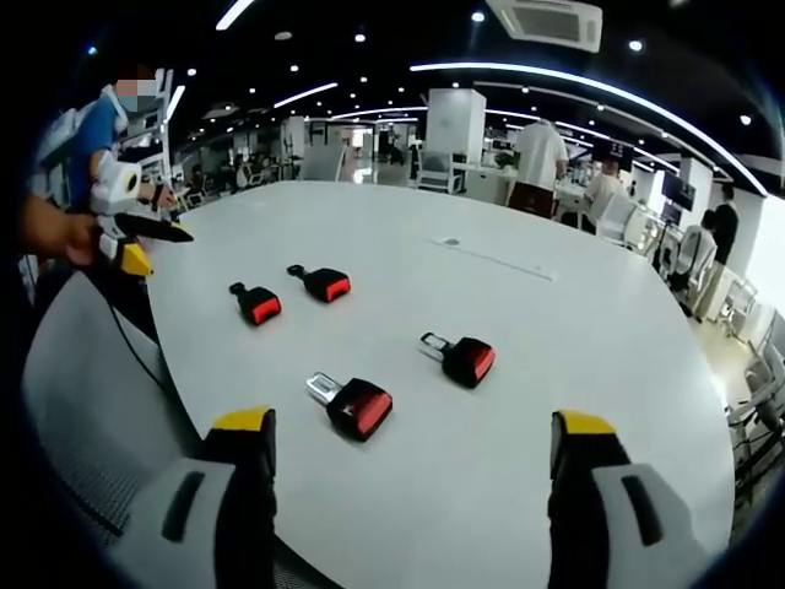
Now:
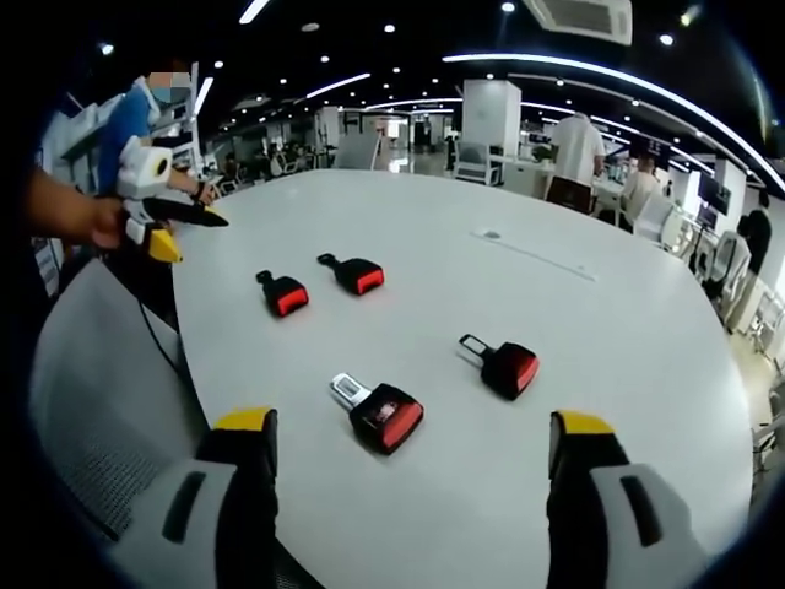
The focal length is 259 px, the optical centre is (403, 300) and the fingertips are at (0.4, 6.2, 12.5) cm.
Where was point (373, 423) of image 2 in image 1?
[348, 412]
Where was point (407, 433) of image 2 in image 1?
[379, 421]
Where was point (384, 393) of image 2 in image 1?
[356, 386]
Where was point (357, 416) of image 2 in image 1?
[333, 409]
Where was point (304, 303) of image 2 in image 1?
[277, 312]
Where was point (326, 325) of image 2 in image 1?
[298, 332]
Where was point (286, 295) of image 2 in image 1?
[260, 304]
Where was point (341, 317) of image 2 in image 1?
[312, 323]
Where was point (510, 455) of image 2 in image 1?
[474, 437]
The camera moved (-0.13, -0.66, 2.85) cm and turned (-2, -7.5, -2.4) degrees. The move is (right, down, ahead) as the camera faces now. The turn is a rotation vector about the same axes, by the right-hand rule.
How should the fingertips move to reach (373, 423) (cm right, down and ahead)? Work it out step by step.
Same point in image 1: (348, 412)
Lens distortion: small
With the camera's turn undone = (348, 412) rotated by (2, 7.5, 2.4) degrees = (379, 398)
Parallax in y = 398 - 423 = -25 px
Pixels from centre = 398 - 300 = 98 px
Depth = (focal length * move down - pixels from centre * move ahead) / parallax = (259 * (-0.66) - 98 * 2.85) / (-25) = (-170.94 - 279.3) / (-25) = -450.24 / (-25) = 18.0 cm
Right of the camera: about -2.2 cm
Down from the camera: about 9.3 cm
Offset = (right, down, depth) - fingertips = (-2.2, 9.3, 18.0) - (0.4, 6.2, 12.5) = (-2.6, 3.1, 5.5) cm
Would closing now pinch that exact spot? no
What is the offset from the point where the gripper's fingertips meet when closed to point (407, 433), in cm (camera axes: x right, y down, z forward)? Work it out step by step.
Same point in image 1: (379, 421)
Lens distortion: too large to triangulate
Depth: about 18.8 cm
Right of the camera: about 0.4 cm
Down from the camera: about 10.7 cm
Offset = (right, down, depth) - fingertips = (0.4, 10.7, 18.8) - (0.4, 6.2, 12.5) = (0.0, 4.5, 6.3) cm
Would closing now pinch that exact spot? no
